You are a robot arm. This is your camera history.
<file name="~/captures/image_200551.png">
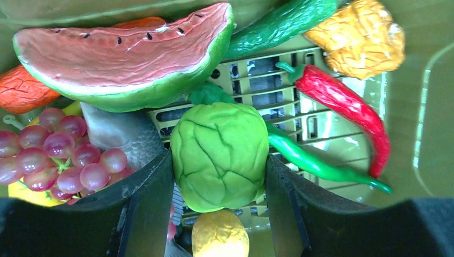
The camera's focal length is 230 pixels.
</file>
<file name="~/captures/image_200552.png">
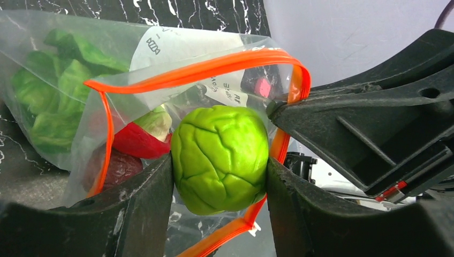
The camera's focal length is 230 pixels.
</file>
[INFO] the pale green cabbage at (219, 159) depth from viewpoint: 0.118 m
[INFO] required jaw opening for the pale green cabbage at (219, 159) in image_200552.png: 0.053 m
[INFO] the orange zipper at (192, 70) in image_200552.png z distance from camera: 0.114 m
